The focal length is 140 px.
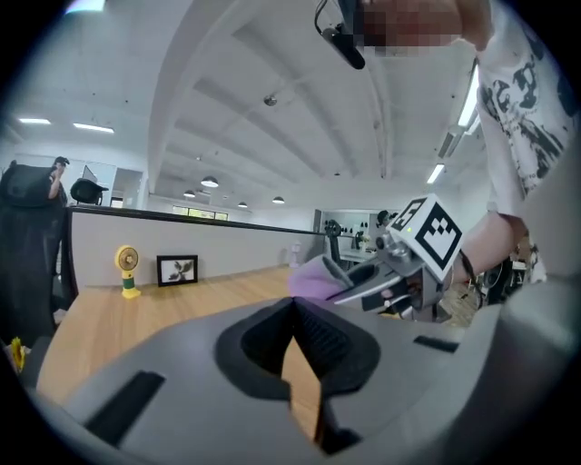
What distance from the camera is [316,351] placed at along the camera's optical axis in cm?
7.2

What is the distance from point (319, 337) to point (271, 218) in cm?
596.5

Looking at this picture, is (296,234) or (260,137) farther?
(260,137)

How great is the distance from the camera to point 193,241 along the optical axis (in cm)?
47.9

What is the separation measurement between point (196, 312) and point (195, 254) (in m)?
0.27

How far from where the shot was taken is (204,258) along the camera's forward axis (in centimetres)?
51.8

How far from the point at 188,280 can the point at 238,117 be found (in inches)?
142.72

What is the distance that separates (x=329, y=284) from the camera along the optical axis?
6.30 inches

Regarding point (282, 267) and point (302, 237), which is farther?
point (302, 237)

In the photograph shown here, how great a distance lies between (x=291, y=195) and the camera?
598.8 centimetres

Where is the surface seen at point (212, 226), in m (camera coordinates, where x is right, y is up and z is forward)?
(-0.338, 0.019, 0.545)

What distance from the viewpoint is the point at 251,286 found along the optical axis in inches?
20.90

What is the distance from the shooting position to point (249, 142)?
345.8cm

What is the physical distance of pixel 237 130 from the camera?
9.696 feet

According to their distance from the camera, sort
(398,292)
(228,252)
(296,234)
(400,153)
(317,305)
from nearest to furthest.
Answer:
(317,305), (398,292), (228,252), (296,234), (400,153)

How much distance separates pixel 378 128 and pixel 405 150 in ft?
4.18

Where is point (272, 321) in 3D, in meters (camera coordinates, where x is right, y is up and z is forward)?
(-0.012, -0.059, 0.078)

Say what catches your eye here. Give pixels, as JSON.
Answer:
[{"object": "small yellow fan", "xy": [127, 270]}]
